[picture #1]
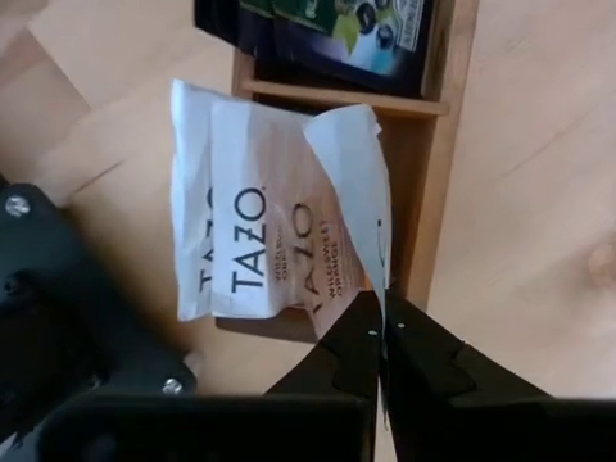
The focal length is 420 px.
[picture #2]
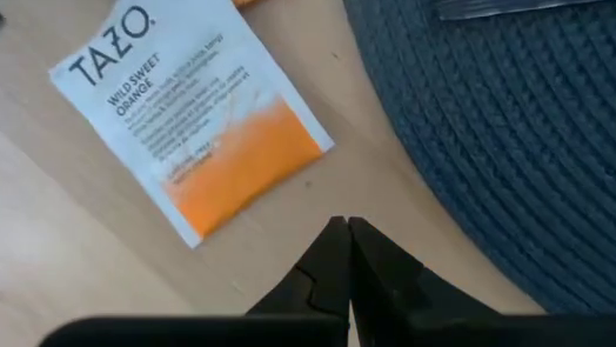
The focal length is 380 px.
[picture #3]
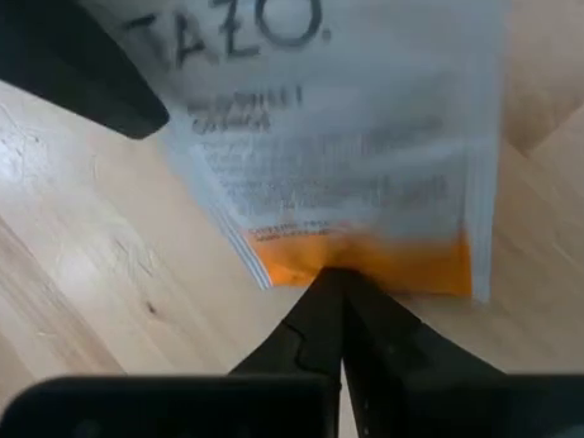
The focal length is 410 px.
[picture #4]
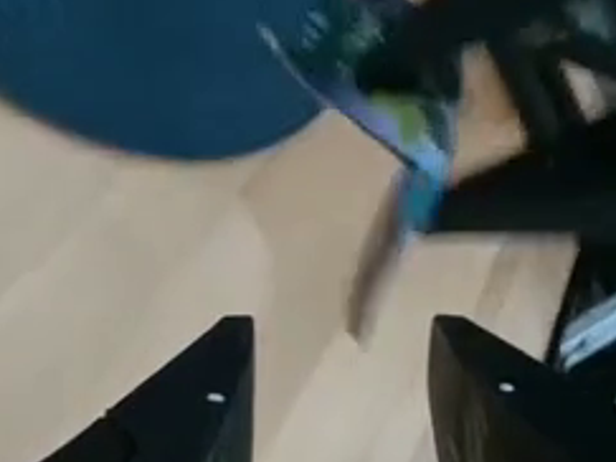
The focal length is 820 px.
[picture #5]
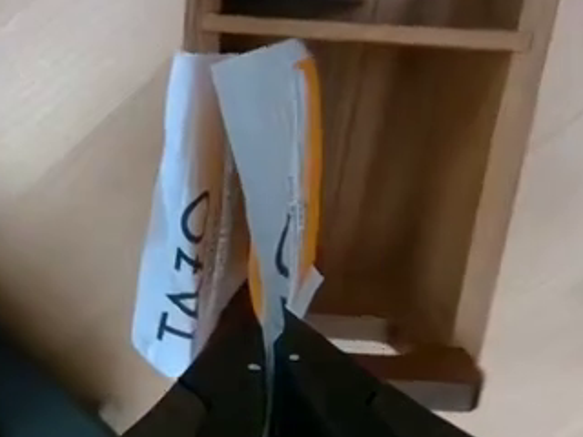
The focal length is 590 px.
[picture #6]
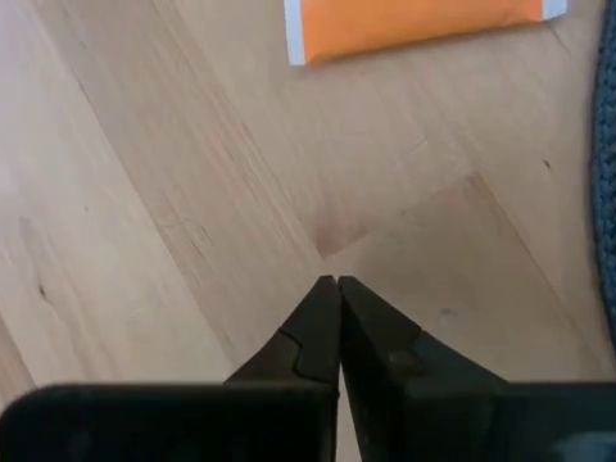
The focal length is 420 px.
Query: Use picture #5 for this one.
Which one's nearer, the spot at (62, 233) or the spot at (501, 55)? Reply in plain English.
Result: The spot at (501, 55), I think.
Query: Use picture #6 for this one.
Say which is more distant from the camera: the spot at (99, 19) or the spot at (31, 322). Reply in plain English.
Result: The spot at (31, 322), by depth.
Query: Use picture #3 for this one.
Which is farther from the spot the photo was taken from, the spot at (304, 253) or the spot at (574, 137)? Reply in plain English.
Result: The spot at (304, 253) is farther.
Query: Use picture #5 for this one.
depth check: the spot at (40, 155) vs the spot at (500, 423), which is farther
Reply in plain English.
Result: The spot at (500, 423) is the more distant one.
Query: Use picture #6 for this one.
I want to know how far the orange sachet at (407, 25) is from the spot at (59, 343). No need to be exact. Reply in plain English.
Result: Around 0.17 m.
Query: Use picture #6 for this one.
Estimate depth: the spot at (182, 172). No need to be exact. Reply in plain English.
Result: 0.13 m or so.
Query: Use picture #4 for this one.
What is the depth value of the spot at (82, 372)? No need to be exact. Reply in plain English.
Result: Close to 0.31 m.
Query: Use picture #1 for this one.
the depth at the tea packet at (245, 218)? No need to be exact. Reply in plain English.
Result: Depth: 0.12 m.
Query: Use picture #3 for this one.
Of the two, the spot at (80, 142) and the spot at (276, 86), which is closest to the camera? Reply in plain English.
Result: The spot at (276, 86) is the nearer one.
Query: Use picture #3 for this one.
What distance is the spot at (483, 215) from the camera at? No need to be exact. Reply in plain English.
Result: The camera is 0.09 m from the spot at (483, 215).
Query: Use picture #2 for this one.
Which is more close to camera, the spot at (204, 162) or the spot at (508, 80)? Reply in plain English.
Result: That would be the spot at (508, 80).
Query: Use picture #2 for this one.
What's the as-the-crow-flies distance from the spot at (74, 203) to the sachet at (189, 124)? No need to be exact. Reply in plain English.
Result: Just about 0.06 m.
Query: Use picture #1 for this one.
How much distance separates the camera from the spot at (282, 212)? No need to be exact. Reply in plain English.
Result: Its depth is about 0.12 m.
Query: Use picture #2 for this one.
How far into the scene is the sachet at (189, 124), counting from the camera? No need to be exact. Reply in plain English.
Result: Approximately 0.14 m.
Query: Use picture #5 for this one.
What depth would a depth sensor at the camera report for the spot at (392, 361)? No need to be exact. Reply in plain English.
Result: 0.15 m from the camera.
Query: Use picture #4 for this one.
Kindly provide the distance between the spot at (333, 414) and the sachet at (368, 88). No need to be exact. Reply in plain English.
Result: The distance is about 0.27 m.
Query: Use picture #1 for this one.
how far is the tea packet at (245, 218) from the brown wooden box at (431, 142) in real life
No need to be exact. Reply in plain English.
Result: Close to 0.07 m.
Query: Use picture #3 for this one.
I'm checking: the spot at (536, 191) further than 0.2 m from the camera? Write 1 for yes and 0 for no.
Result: 0
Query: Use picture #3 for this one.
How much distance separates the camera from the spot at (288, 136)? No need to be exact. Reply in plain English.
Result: Roughly 0.10 m.
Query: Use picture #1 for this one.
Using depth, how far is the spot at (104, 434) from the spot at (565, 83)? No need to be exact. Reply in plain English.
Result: Close to 0.21 m.
